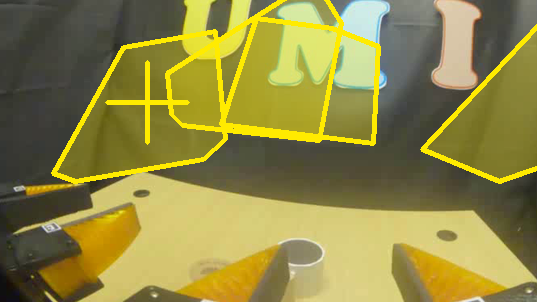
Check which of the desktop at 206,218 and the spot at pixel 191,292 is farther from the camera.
desktop at 206,218
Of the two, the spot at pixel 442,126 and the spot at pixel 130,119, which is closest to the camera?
spot at pixel 442,126
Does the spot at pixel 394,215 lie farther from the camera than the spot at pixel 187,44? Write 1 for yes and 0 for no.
0
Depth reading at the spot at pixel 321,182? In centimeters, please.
78.2
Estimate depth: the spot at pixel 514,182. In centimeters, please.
55.0
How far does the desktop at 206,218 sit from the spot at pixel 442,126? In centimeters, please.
73.1
